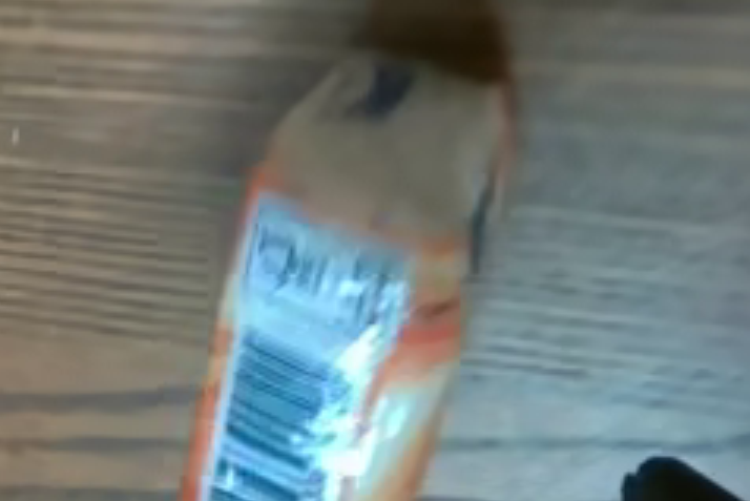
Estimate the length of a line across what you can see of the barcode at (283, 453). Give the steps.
True size ≈ 1.3 cm
Opposite edges: (218, 436), (321, 464)
Size in the image = √((321 − 218)² + (464 − 436)²) = 107 px
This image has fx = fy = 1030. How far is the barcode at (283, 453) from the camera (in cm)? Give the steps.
Depth = focal length × true size ÷ size in the image = 1030 × 1.3 ÷ 107 = 12.5 cm
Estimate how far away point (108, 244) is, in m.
0.179
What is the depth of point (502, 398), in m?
0.165
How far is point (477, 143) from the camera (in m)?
0.125
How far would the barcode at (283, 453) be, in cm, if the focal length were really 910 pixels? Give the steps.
Depth = focal length × true size ÷ size in the image = 910 × 1.3 ÷ 107 = 11.1 cm
